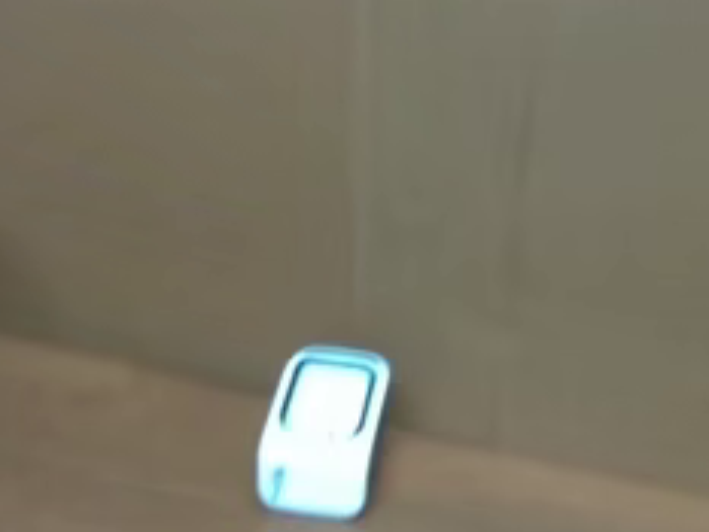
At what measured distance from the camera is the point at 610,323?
805 millimetres

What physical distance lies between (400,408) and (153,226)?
0.964 ft

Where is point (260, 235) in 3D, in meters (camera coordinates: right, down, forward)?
(-0.083, -0.026, 0.922)

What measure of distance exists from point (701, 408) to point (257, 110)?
1.493 ft

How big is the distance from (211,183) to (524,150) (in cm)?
30.1

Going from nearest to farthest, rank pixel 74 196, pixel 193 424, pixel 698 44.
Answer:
pixel 698 44
pixel 193 424
pixel 74 196

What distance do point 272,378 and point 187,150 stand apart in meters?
0.235

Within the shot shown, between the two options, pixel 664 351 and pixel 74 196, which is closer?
pixel 664 351

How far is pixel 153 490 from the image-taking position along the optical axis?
0.844 metres

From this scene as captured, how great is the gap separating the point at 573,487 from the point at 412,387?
0.576ft

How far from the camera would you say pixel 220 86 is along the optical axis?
0.878 m

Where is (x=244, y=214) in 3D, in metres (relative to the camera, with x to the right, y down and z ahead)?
(-0.097, -0.046, 0.921)

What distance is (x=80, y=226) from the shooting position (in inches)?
39.96

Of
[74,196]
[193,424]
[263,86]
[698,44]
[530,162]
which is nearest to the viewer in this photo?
[698,44]

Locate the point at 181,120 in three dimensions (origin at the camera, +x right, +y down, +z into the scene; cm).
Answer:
(-15.1, -12.8, 91.0)

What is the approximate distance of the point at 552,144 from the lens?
767 mm

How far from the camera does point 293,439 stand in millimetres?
804

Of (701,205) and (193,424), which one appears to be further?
(193,424)

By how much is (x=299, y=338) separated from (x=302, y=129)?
8.20 inches

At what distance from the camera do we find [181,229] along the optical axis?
3.156ft

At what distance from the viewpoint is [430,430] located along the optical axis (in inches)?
36.50

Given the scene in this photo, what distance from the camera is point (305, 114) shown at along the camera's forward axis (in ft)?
2.791
